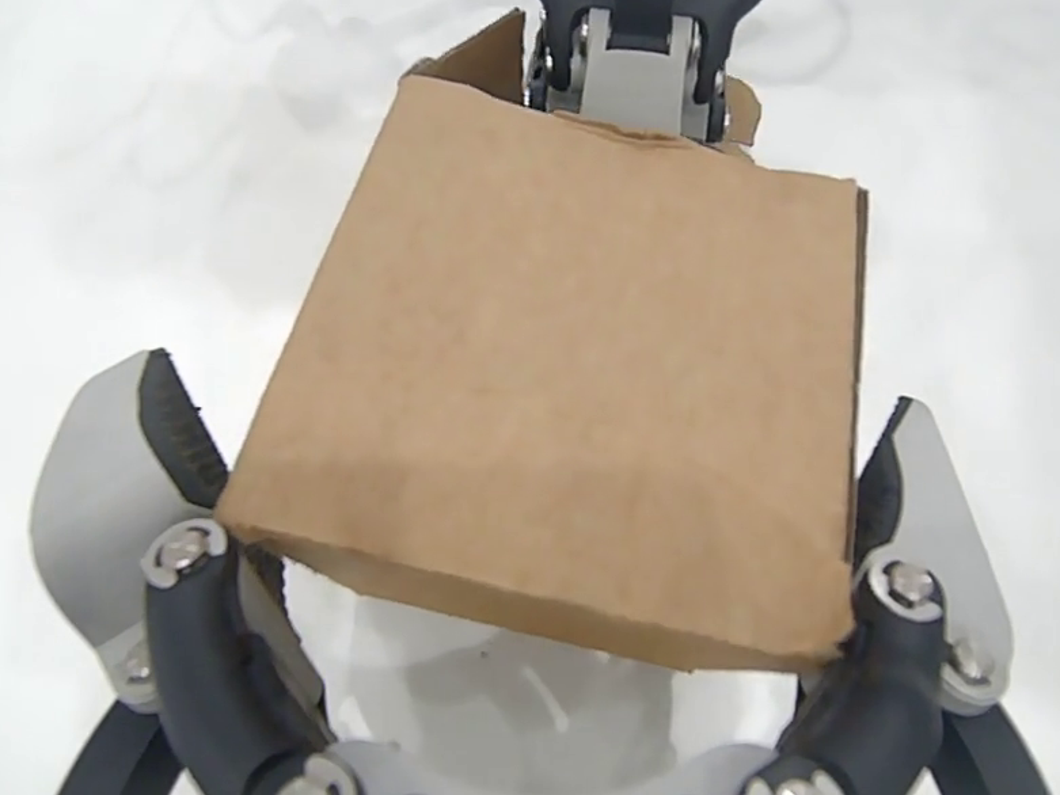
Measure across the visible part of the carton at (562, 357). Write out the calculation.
Real size ≈ 8.3 cm
Edge pixels: (325, 254), (852, 483)
Apparent size = √((852 − 325)² + (483 − 254)²) = 575 px
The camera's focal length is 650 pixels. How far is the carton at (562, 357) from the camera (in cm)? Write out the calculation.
Distance = focal length × real size / apparent size = 650 × 8.3 / 575 = 9.4 cm
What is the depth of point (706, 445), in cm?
8.9
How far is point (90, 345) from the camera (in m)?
0.17
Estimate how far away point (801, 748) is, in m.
0.07
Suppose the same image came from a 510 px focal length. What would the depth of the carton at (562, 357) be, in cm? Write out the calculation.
Distance = focal length × real size / apparent size = 510 × 8.3 / 575 = 7.4 cm
